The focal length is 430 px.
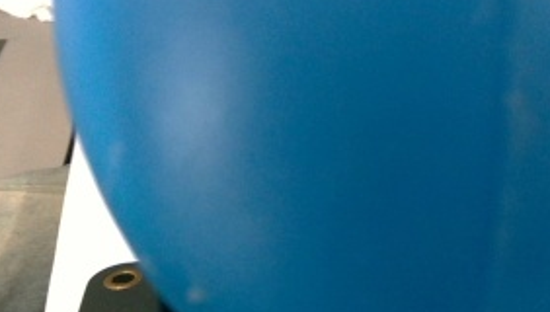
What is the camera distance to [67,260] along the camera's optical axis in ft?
0.873

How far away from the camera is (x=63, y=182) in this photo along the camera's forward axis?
1.493ft

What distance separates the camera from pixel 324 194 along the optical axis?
51mm

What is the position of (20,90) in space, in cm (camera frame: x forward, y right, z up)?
(145.1, -84.4, 21.5)

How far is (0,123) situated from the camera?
1334 mm

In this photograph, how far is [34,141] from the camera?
50.60 inches

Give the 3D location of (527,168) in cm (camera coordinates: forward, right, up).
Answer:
(4.5, 2.7, -0.1)

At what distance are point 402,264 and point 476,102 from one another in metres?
0.021

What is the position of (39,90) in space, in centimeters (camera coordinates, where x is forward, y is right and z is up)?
(145.3, -78.1, 21.6)

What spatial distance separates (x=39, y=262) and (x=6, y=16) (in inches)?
67.42

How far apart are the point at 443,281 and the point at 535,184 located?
0.016 meters

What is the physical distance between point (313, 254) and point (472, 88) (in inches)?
1.08

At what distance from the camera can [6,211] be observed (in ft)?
1.380

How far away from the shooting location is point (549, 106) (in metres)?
0.043

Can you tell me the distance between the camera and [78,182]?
0.309 m

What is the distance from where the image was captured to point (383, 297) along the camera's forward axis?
0.053 metres

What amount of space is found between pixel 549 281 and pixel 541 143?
18mm
